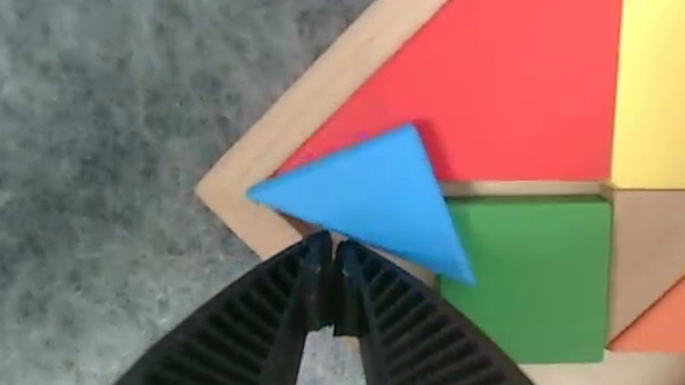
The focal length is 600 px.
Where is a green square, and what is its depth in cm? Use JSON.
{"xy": [527, 273], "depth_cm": 12.7}
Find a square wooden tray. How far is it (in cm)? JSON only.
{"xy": [339, 64], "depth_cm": 12.2}
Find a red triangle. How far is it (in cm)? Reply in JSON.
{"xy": [502, 64], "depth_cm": 12.2}
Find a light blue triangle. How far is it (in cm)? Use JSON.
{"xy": [373, 195], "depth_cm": 12.4}
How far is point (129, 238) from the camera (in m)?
0.134
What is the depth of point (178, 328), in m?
0.096
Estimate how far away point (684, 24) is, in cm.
12.0
